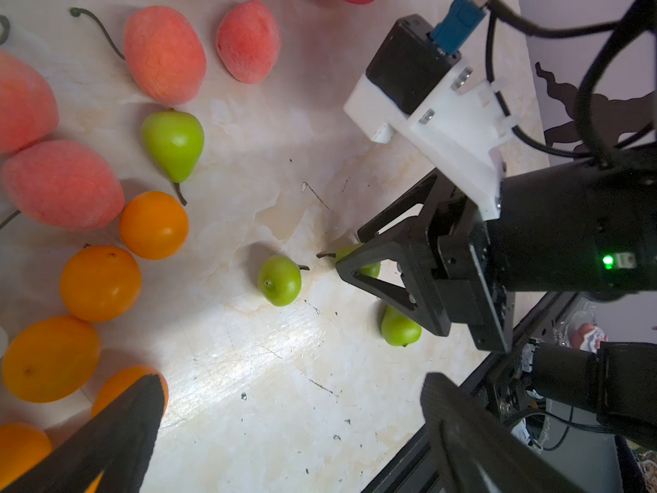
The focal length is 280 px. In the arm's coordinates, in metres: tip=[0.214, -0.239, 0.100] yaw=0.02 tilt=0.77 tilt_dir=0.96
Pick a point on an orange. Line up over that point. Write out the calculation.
Orange: pixel (51, 358)
Going straight down, the gripper lands at: (213, 337)
Error right in the picture ≈ -0.075 m
Error up in the picture ≈ 0.006 m (measured parallel to the ground, though from here the point appears below the landing spot)
Picture right, in the arm's axes = (cos(yaw), sin(yaw)) = (cos(0.02), sin(0.02)) = (1.000, 0.020)
Picture up, in the arm's axes = (-sin(yaw), cos(yaw)) = (-0.020, 1.000)
Move = error right × picture right + error up × picture up = -0.075 × (1.000, 0.020) + 0.006 × (-0.020, 1.000) = (-0.075, 0.005) m
Goal = tip + move = (0.214, -0.239) + (-0.075, 0.005) = (0.139, -0.234) m
Length of the move = √((-0.075)² + 0.005²) = 0.075 m
Lined up already (within 0.02 m)? 0.075 ≥ 0.02, so no
